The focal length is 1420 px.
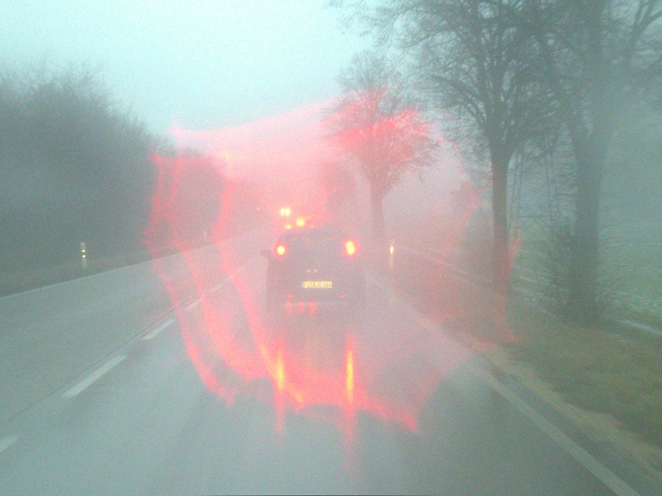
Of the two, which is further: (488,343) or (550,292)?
(550,292)

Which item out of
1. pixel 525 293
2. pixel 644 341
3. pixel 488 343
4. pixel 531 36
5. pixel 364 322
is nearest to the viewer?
pixel 488 343

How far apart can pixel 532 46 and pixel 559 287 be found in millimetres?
4662

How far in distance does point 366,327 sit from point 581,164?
277 inches

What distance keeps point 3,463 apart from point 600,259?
19565 millimetres

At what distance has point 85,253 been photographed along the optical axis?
141 feet

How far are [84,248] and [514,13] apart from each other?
65.7 feet

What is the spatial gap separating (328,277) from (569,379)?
29.1 feet

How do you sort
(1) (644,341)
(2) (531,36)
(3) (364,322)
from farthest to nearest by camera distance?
(2) (531,36), (3) (364,322), (1) (644,341)

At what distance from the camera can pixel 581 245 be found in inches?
1089

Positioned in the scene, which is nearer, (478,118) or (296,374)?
(296,374)

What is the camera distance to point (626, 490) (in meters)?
8.16

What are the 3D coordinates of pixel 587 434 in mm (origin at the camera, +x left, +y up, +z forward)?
(-2023, -1464, 11220)

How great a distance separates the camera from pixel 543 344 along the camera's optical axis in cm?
1790

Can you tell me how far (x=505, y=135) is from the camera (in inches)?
1526

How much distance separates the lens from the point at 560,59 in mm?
27017

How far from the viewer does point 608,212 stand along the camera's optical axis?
91.1ft

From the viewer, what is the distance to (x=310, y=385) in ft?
73.7

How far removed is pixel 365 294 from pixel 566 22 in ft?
18.1

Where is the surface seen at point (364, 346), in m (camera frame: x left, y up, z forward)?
(-0.53, -1.55, 22.43)

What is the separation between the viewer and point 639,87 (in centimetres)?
2732

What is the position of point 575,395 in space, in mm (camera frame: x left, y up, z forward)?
(-2153, -1289, 12504)

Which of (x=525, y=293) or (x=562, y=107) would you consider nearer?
(x=562, y=107)
